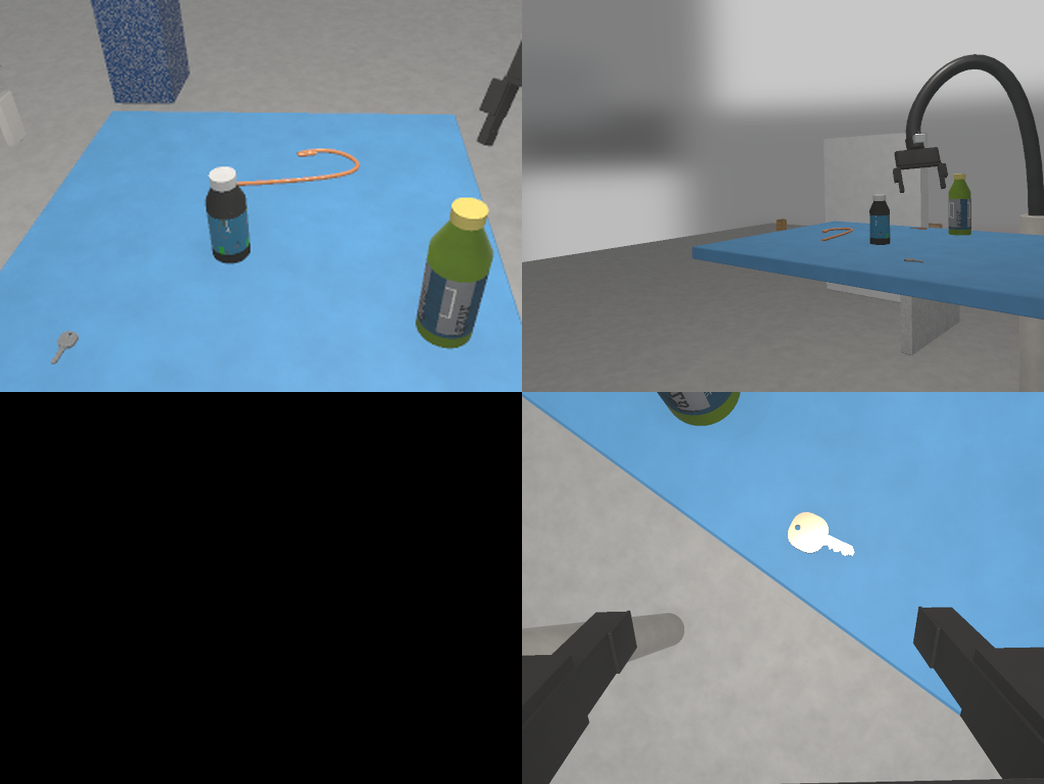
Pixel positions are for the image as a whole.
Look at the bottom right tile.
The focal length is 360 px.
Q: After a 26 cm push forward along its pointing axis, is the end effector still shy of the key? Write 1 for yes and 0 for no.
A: 0
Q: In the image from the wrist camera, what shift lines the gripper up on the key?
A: right: 2.7 cm, up: 0.7 cm
